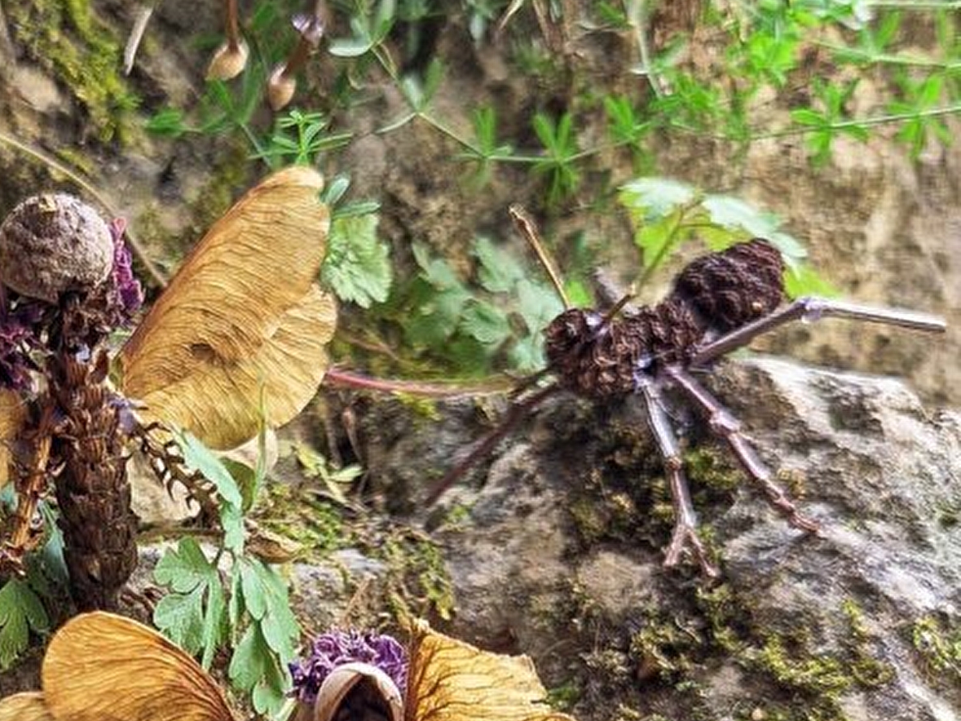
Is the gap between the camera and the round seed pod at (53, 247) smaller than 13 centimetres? no
